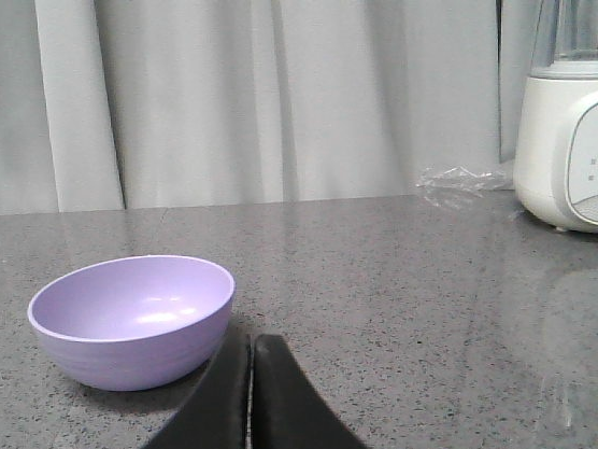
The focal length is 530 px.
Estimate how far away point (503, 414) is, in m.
0.31
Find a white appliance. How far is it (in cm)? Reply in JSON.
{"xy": [556, 166], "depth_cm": 55.6}
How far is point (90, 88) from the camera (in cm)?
72.7
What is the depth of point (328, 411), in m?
0.09
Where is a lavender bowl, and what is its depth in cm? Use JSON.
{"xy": [130, 323], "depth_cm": 40.2}
